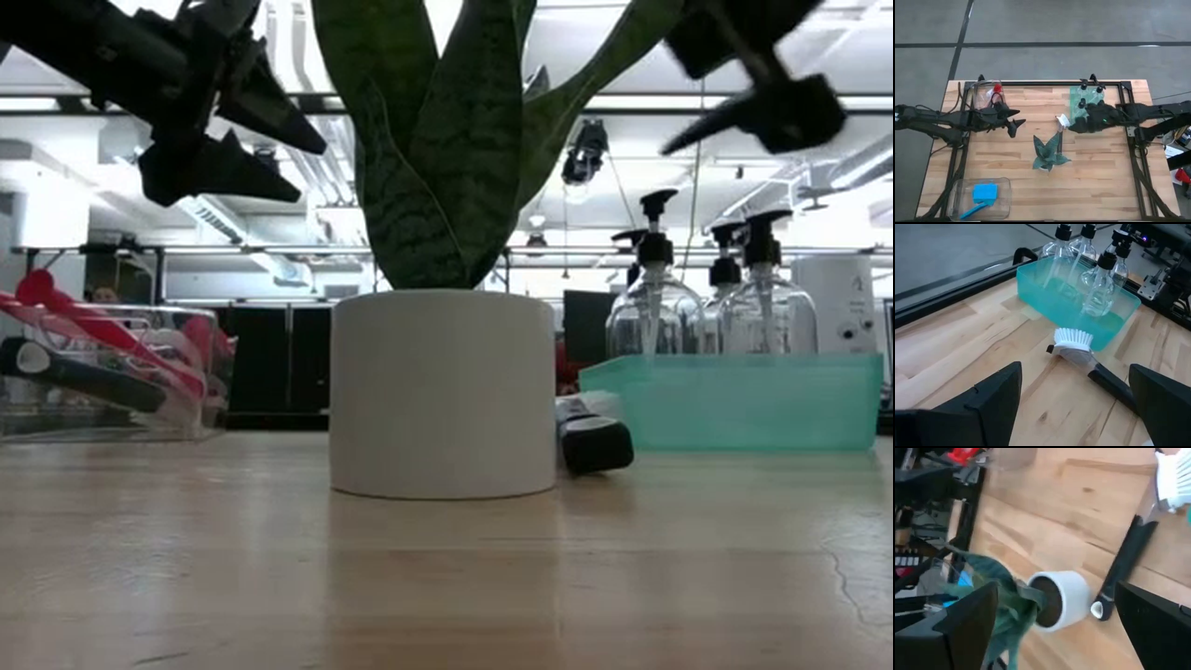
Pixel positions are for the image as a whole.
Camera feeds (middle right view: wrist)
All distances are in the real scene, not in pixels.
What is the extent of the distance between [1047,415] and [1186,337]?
48.4cm

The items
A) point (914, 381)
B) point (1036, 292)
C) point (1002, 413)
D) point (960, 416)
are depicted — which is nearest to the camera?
point (960, 416)

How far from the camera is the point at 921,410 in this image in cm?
4.0

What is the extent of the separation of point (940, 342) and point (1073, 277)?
0.928ft

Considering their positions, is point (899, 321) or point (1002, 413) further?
point (899, 321)

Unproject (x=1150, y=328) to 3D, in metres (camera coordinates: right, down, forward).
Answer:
(0.298, -0.018, 0.531)

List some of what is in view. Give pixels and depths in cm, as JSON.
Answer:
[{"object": "white-headed dish brush", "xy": [1073, 338], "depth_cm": 37.5}, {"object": "teal tray", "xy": [1047, 283], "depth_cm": 44.6}]

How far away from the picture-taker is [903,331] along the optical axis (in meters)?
0.376

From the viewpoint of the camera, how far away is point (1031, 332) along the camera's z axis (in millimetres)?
452

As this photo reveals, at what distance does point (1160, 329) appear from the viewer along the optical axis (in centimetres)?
53.9

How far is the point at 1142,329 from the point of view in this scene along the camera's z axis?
0.516m

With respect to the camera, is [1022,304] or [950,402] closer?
[950,402]

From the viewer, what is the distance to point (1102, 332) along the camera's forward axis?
38.4 cm

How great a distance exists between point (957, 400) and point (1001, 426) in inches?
0.86

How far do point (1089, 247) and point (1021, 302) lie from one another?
201mm

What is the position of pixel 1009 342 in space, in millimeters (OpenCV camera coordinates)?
(-67, 16, 418)

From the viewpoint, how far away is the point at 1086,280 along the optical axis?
1.159 feet

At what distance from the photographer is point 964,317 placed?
43.8 centimetres
